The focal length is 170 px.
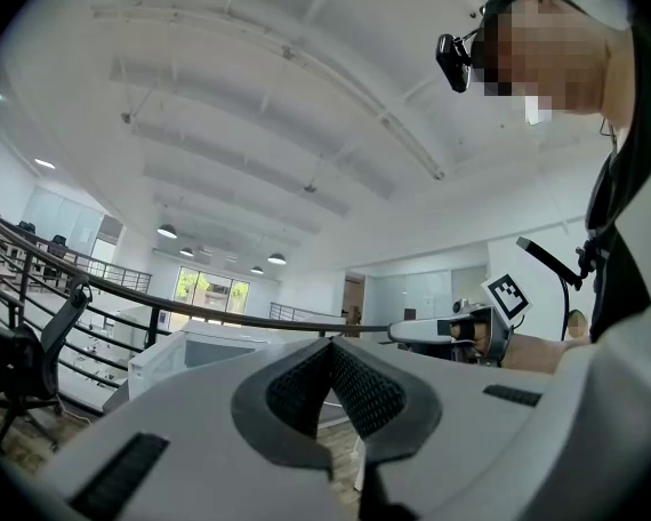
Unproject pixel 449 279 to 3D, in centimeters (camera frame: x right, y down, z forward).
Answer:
(318.3, 52.3, 388.9)

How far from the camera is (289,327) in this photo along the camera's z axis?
157.3 centimetres

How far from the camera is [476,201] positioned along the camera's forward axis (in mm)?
2075

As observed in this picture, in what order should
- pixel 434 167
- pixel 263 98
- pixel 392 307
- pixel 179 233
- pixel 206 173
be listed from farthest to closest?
pixel 179 233, pixel 392 307, pixel 206 173, pixel 434 167, pixel 263 98

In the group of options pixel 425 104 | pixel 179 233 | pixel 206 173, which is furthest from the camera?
pixel 179 233

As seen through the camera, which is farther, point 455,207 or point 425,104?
point 455,207

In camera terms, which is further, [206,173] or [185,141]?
[206,173]

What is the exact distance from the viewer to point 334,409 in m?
0.629

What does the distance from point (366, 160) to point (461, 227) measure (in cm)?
202.9

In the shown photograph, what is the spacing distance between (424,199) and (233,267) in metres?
7.287

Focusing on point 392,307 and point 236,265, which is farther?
point 236,265

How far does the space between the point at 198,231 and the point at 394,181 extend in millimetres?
7417

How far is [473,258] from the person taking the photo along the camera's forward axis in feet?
10.946

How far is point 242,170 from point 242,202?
1.454 metres

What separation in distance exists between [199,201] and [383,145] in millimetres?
5377

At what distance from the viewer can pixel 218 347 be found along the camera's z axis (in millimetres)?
660

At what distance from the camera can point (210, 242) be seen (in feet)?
21.576

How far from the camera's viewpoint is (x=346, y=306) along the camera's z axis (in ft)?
22.043

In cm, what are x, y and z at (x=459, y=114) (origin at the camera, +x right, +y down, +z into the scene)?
(174.5, -188.5, 145.9)

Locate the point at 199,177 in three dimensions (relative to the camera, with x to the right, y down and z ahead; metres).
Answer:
(-3.391, -2.160, 3.774)

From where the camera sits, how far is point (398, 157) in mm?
2616

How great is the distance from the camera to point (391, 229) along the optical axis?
3.451 metres

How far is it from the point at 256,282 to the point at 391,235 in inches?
244.52
